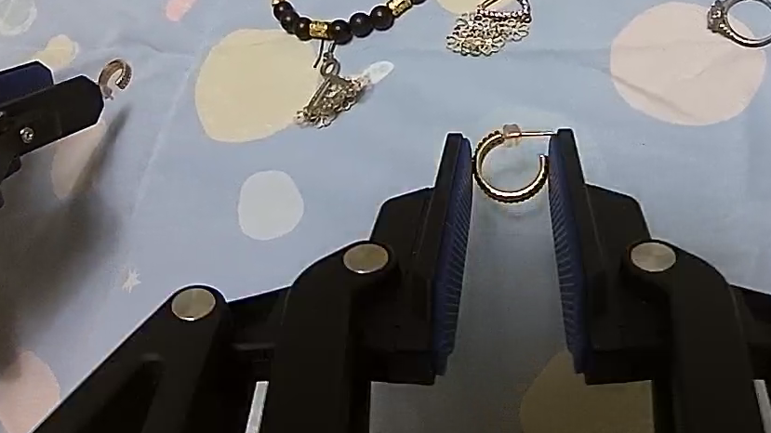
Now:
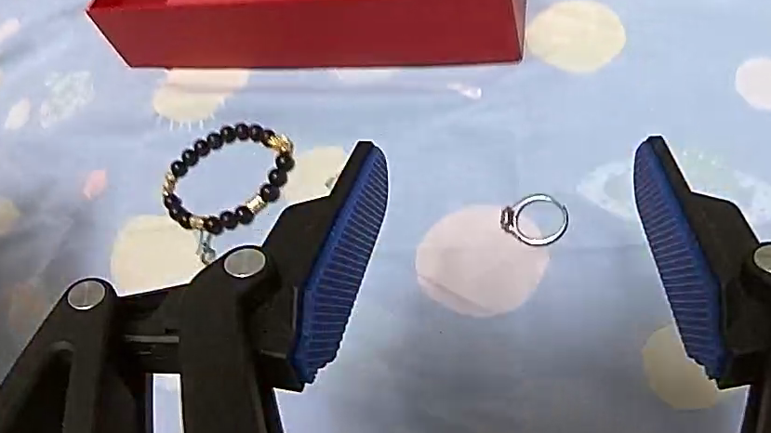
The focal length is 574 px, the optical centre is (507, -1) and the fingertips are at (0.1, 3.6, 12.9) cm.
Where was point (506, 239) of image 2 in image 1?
[715, 38]
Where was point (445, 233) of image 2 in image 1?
[642, 30]
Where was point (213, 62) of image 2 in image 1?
out of view
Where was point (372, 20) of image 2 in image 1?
out of view
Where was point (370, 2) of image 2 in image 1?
out of view
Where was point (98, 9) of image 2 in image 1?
out of view
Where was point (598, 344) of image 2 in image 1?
out of view
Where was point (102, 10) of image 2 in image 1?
out of view
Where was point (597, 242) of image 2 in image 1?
out of view
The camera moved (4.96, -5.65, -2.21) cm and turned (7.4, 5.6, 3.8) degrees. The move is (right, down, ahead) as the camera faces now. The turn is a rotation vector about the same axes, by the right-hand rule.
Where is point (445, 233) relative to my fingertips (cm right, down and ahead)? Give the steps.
In image 1: (642, 30)
Lens distortion: significant, but it mostly cancels in the depth
Corrected for the turn = (642, 30) rotated by (-7.4, -5.6, -3.8) degrees = (590, 97)
Disparity in x = 590 - 445 = 145 px
Pixels from centre = 590 - 507 = 83 px
Depth = (focal length * move right - pixels from centre * move ahead) / disparity = (574 * 4.96 - 83 * (-2.21)) / 145 = (2847.04 - (-183.43)) / 145 = 3030.47 / 145 = 20.9 cm
Right of the camera: about -2.4 cm
Down from the camera: about 9.1 cm
Offset = (right, down, depth) - fingertips = (-2.4, 9.1, 20.9) - (0.1, 3.6, 12.9) = (-2.5, 5.5, 8.0) cm
Is that point where the fingertips would close? no
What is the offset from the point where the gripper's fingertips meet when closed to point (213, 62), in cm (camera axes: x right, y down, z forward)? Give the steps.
In image 1: out of view, so can't triangulate
Estimated depth: about 27.2 cm
Right of the camera: about -15.5 cm
Down from the camera: about 3.3 cm
Offset = (right, down, depth) - fingertips = (-15.5, 3.3, 27.2) - (0.1, 3.6, 12.9) = (-15.6, -0.3, 14.3) cm
Is that point where the fingertips would close? no
